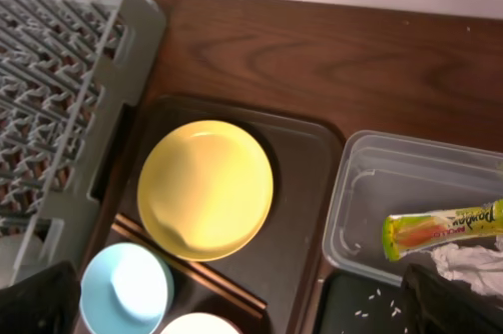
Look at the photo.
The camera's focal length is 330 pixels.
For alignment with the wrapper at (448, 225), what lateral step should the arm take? right 8.8 inches
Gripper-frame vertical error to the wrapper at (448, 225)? down 4.8 inches
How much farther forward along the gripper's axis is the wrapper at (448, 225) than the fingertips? 8.5 inches
